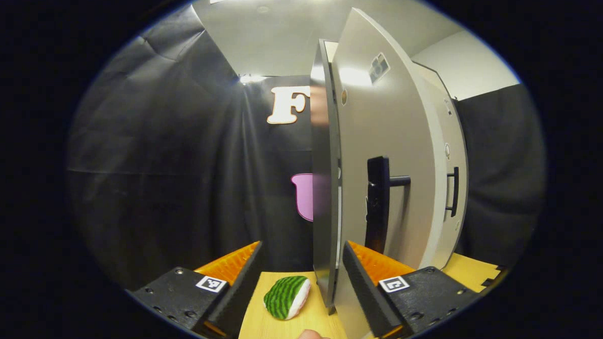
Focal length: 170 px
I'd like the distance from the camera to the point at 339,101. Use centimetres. That's 32.4 cm.
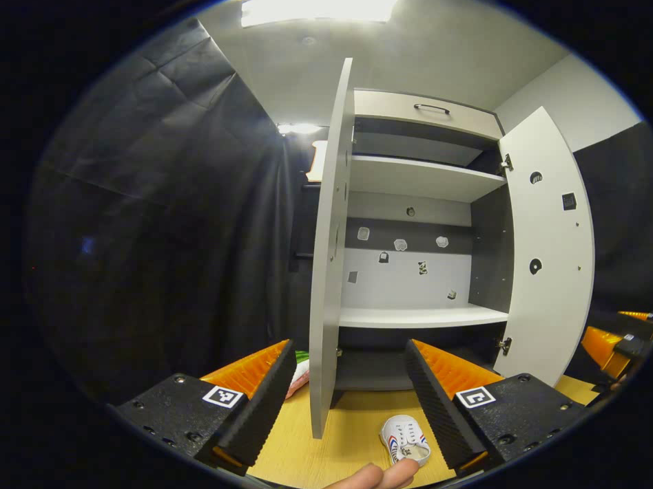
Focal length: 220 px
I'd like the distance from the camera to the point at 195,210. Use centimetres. That's 62.8 cm.
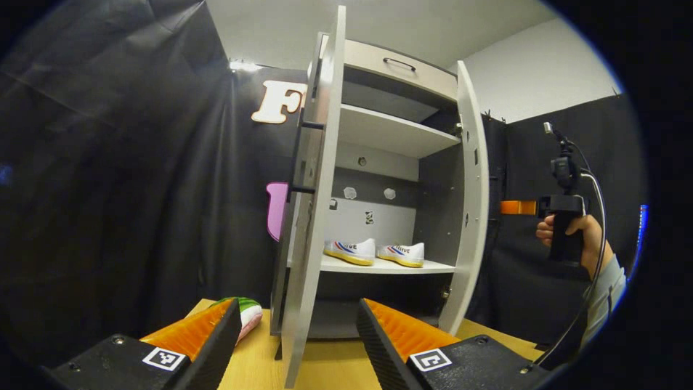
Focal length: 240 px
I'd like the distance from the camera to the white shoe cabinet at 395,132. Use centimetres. That's 74.1 cm.
